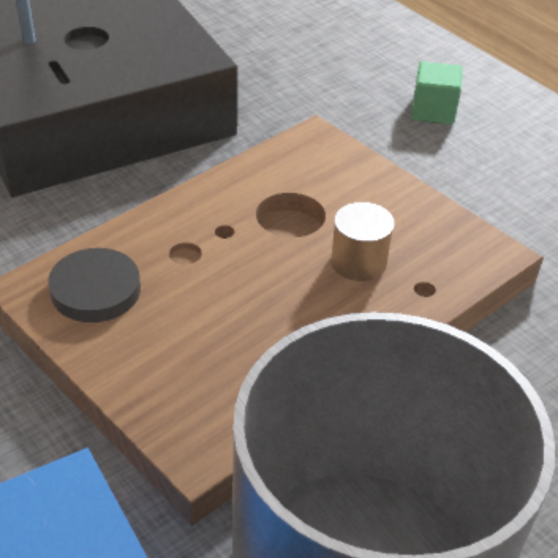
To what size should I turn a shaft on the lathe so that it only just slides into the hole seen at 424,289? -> Approx. 10 millimetres
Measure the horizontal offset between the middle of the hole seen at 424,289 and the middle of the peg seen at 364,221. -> Approx. 32 millimetres
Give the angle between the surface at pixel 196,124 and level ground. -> Approx. 90 degrees
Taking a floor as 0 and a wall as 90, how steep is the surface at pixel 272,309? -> Approx. 0 degrees
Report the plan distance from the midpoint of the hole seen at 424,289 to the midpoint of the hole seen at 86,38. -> Approx. 229 millimetres
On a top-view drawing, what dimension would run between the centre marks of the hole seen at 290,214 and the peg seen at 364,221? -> Approx. 44 millimetres
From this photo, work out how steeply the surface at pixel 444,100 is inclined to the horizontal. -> Approx. 90 degrees
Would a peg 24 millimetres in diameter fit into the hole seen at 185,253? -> No
